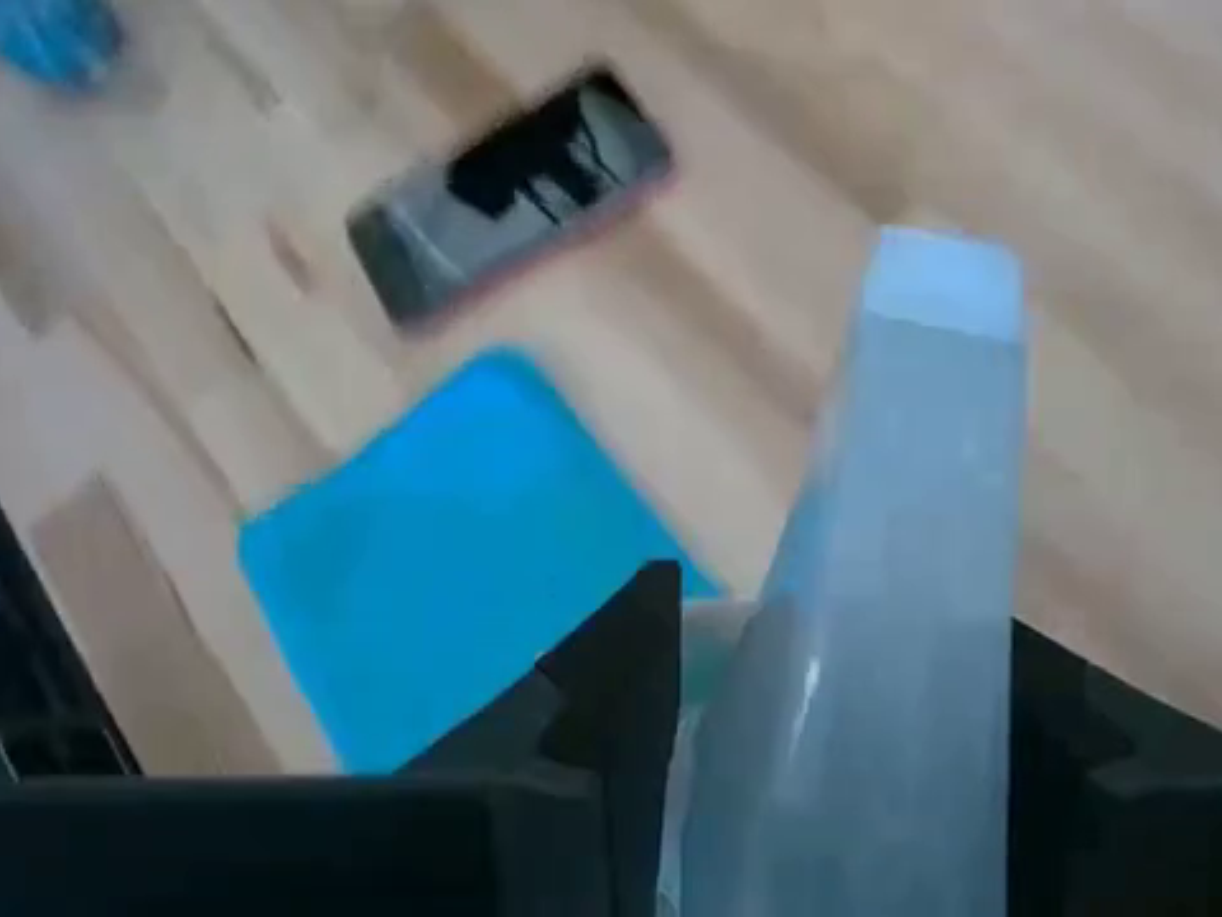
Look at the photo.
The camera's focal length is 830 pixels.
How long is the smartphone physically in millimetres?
roughly 153 millimetres

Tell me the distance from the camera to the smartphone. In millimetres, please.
roughly 393 millimetres

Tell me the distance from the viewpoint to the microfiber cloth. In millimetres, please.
roughly 338 millimetres

